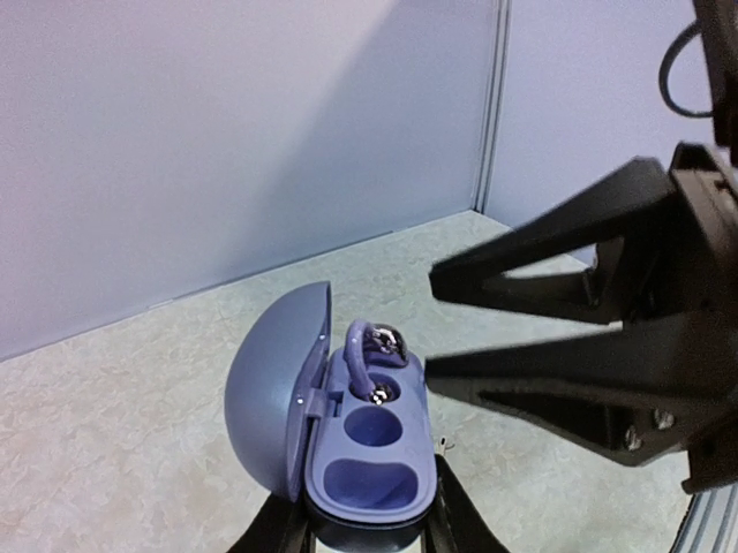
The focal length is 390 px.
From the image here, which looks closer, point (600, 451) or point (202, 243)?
point (600, 451)

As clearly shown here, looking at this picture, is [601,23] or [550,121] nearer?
[601,23]

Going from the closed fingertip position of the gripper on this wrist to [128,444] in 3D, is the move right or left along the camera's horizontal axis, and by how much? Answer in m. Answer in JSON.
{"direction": "left", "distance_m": 0.260}

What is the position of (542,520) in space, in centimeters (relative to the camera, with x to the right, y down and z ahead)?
(17.0, 24.0, 29.9)

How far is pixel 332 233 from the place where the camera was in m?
0.758

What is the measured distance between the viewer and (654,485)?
1.020 ft

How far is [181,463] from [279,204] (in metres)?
0.447

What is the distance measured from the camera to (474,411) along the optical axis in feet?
1.389

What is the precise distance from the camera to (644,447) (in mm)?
82

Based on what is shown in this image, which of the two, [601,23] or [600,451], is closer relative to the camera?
[600,451]

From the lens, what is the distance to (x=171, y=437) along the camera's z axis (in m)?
0.366

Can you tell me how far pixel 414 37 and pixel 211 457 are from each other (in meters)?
0.763

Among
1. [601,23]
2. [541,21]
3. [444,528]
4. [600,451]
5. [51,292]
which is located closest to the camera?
[444,528]

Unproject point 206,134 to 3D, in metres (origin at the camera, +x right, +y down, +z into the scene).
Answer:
(-0.234, -0.202, 0.524)

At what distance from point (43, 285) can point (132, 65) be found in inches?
13.37

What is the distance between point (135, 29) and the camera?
39.0cm

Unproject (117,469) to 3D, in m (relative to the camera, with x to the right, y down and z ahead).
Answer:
(-0.259, 0.207, 0.317)

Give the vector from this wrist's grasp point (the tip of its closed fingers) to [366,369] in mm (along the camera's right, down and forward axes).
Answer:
(0, -27, 8)

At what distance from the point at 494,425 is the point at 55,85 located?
2.244 feet

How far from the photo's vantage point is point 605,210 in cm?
9.2

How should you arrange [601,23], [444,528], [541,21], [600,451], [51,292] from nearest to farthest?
[444,528] < [600,451] < [51,292] < [601,23] < [541,21]

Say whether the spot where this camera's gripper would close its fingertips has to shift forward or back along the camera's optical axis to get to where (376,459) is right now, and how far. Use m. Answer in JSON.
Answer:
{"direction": "back", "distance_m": 0.020}

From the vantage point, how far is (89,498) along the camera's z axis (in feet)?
0.921

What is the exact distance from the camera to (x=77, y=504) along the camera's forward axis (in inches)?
10.68

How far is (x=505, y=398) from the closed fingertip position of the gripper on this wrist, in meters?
0.042

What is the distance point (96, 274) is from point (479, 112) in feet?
2.863

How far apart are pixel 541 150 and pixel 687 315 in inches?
35.27
